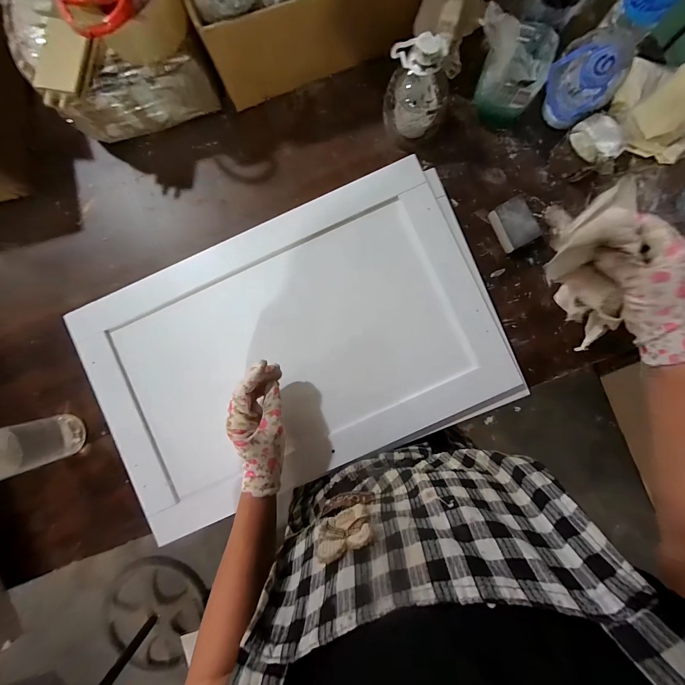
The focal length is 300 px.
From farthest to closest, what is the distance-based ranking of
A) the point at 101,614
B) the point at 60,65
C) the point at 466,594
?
the point at 101,614 → the point at 60,65 → the point at 466,594

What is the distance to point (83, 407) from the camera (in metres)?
0.48

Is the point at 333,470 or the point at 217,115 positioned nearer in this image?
the point at 333,470

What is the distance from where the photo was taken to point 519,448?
3.816ft

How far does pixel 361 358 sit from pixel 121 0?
0.47 metres

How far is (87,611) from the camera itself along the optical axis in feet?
3.81

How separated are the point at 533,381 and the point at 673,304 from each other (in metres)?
0.20

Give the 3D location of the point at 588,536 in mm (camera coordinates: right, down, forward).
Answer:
(160, 126, 192)

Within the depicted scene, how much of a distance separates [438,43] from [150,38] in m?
0.34

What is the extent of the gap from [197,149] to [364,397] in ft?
1.51

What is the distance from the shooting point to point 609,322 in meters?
0.33

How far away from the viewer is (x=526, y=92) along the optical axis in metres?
0.40

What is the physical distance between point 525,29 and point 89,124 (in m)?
0.62

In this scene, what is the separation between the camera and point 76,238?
0.47 meters

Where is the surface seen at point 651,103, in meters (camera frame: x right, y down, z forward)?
(0.434, -0.335, 0.414)

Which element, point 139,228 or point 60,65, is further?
point 139,228

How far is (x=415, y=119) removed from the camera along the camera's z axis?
0.41 meters

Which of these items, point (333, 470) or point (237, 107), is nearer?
point (333, 470)

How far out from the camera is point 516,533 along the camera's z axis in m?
0.20

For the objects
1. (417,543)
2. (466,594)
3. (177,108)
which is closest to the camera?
(466,594)

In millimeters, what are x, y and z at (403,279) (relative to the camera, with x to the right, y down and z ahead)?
(85, -88, 413)

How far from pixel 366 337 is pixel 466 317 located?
5.47 inches

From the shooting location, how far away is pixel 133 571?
1187mm
